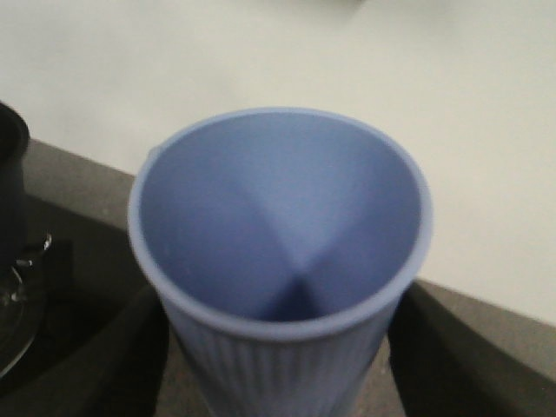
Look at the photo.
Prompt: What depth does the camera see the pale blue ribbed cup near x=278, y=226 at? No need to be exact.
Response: 16 cm

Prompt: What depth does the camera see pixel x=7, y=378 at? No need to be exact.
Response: 28 cm

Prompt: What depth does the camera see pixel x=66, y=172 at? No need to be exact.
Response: 52 cm

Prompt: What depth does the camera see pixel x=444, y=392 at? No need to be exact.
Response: 8 cm

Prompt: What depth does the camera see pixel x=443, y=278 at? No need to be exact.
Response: 50 cm

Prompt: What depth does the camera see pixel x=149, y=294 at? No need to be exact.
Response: 11 cm

